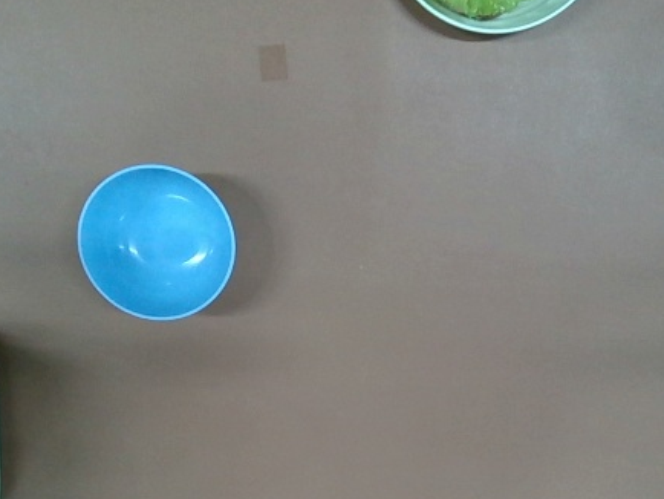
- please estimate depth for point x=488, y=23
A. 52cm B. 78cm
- A
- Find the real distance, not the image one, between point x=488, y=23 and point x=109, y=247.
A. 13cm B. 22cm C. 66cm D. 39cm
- D
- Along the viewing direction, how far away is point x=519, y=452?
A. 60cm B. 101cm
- A
